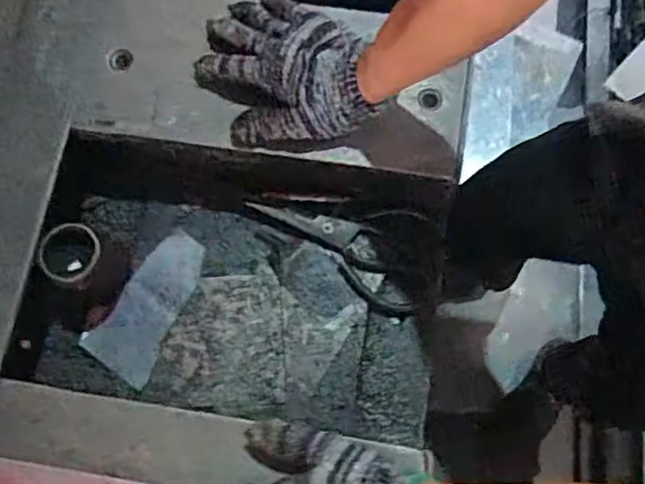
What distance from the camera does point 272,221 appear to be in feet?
2.140

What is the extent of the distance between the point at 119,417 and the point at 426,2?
0.405m

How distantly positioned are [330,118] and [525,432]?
0.951 meters

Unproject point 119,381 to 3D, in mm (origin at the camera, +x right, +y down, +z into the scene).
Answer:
(-194, 134, 609)

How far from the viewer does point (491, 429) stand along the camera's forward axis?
128.6 cm

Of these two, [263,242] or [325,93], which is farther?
[263,242]

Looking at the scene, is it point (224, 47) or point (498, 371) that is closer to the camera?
point (224, 47)

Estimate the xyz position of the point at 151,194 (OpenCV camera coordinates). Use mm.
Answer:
(-179, -49, 665)

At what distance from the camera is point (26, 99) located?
61.3cm

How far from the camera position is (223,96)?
23.88 inches

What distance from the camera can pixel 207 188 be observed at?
2.129ft

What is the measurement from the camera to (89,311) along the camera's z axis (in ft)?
2.119

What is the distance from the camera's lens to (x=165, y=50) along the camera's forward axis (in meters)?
0.626

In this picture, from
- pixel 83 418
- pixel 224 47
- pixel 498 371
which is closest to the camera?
pixel 83 418

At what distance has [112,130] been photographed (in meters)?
0.606

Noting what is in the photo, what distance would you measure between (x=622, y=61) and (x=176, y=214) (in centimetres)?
113.3

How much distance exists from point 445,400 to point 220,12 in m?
0.961

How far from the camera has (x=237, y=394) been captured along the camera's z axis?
0.604 m

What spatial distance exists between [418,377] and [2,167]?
1.445 ft

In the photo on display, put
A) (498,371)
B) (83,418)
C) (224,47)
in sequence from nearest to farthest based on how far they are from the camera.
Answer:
(83,418) → (224,47) → (498,371)

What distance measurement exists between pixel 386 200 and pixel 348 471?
0.279 meters

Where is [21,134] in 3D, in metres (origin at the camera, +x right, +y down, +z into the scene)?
(-0.286, -0.102, 0.605)

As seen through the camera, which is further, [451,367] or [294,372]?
[451,367]
